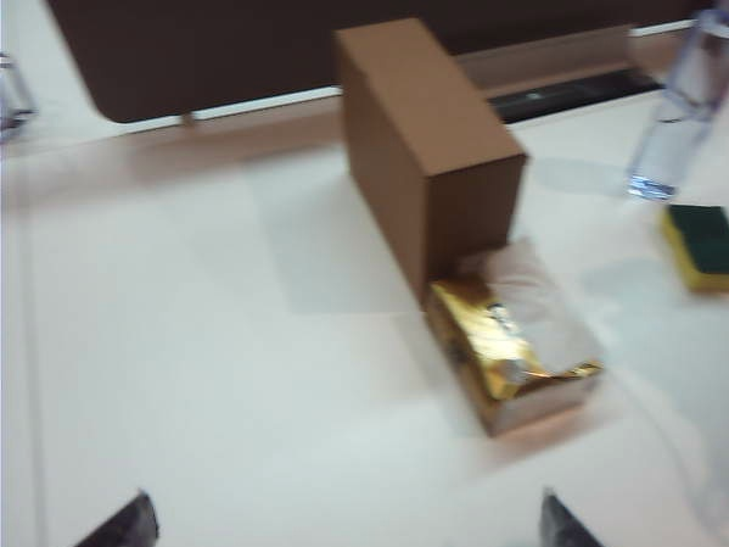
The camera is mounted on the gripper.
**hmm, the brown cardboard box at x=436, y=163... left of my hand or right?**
Right

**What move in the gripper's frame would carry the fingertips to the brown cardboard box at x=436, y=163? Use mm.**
34 mm right, 41 mm down, 364 mm forward

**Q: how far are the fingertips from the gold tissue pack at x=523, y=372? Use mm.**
367 mm

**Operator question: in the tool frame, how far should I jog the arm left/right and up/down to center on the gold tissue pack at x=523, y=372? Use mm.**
106 mm right, 191 mm down

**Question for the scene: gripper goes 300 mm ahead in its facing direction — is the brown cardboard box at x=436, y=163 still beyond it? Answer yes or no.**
Yes

